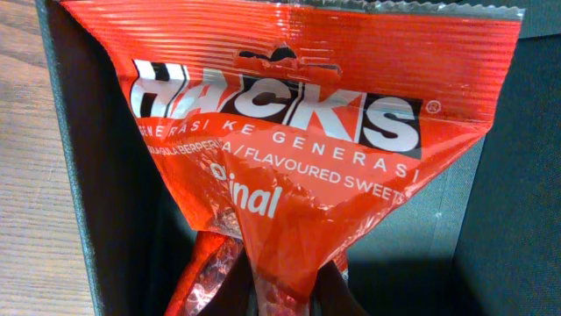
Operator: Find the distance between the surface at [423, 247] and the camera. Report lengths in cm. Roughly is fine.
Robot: 19
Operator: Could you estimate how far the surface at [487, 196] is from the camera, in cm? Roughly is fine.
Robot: 17
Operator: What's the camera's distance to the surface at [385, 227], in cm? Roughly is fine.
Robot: 19
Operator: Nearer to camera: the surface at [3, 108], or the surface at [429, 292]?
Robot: surface at [3, 108]
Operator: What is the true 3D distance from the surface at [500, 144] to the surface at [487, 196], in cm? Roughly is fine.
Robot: 3
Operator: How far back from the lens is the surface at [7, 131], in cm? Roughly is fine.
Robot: 15
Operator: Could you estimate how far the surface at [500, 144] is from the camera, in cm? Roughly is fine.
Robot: 16
